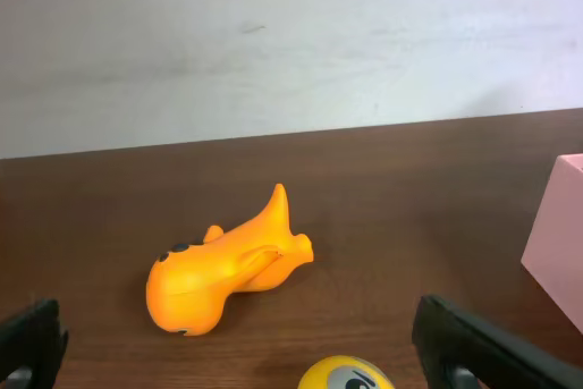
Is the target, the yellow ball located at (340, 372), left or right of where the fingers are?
Right, I think.

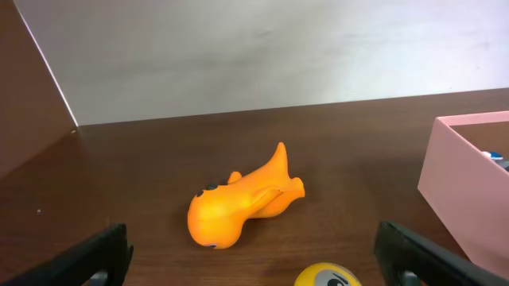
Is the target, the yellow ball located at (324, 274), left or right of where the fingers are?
Right, I think.

